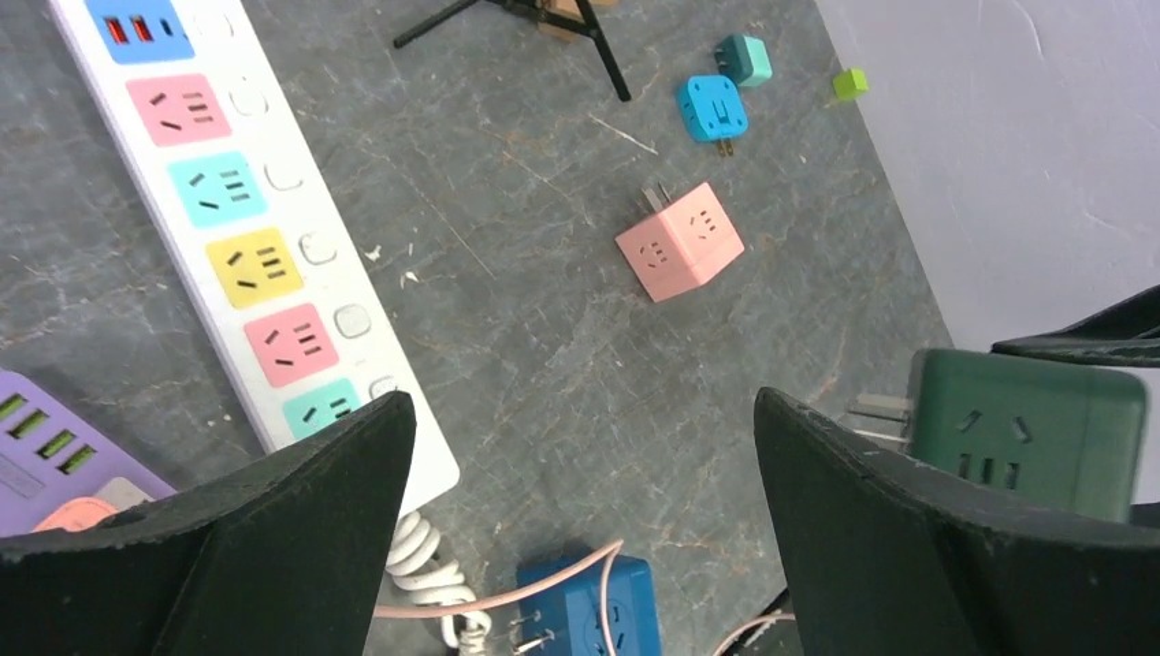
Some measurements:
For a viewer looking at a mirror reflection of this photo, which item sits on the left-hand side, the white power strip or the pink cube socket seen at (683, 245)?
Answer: The pink cube socket.
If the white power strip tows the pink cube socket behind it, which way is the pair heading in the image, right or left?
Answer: Left.
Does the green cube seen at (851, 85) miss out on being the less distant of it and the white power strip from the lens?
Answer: Yes.
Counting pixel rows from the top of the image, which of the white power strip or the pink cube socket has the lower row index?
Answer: The white power strip.
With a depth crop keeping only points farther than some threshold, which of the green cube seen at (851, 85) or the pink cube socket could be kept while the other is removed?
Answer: The green cube.
